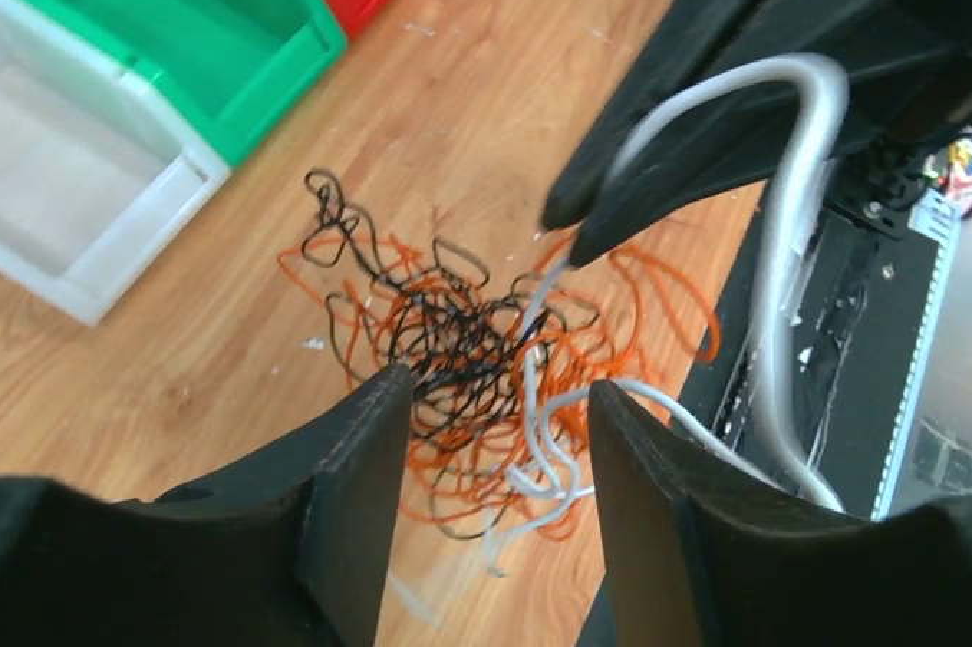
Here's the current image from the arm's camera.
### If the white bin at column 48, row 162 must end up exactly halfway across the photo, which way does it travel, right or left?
right

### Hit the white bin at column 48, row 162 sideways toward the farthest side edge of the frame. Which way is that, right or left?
right

